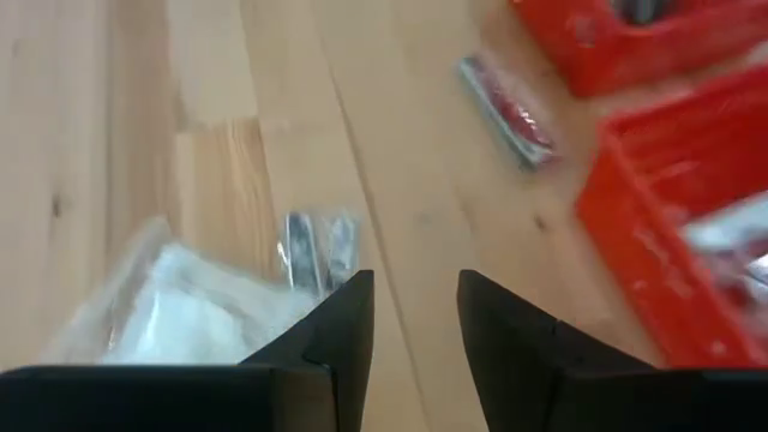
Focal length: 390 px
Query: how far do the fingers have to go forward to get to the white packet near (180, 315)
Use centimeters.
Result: 4.0 cm.
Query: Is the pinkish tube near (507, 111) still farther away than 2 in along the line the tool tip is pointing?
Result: Yes.
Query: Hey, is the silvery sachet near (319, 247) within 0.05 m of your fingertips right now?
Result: No.
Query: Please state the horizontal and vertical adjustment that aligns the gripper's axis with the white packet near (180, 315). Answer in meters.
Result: 0.096 m to the left and 0.036 m down.
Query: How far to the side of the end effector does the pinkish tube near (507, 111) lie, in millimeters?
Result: 53 mm to the right.
